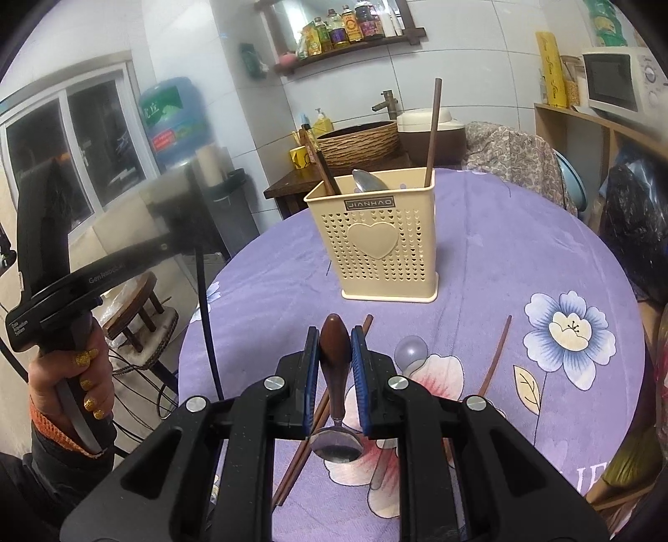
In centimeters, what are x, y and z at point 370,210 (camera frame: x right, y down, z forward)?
(3.6, -6.0, 25.9)

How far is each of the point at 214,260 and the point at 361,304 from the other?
937 millimetres

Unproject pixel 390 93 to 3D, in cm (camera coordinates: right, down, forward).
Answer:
(25.4, -79.6, 94.4)

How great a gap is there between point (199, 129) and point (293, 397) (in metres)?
1.194

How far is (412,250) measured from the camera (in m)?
0.275

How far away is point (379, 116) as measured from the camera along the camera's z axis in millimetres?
1101

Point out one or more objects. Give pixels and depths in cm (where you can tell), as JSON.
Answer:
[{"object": "white spoon", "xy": [411, 350], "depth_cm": 24.4}, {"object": "metal spoon", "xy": [335, 442]}, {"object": "cream perforated utensil holder", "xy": [387, 246], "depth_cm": 28.0}]

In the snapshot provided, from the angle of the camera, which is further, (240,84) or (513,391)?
(240,84)

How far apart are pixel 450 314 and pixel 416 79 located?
1170 millimetres

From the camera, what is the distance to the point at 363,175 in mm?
287

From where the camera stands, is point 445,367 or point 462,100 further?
point 462,100

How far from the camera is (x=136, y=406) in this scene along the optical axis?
85.8cm

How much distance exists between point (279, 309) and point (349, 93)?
3.847 ft

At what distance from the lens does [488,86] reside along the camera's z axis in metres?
0.815

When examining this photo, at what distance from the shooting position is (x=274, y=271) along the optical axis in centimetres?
46.7

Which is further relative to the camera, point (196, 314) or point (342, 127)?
point (342, 127)

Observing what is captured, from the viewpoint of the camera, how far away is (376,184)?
11.30 inches

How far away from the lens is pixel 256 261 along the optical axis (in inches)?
20.48
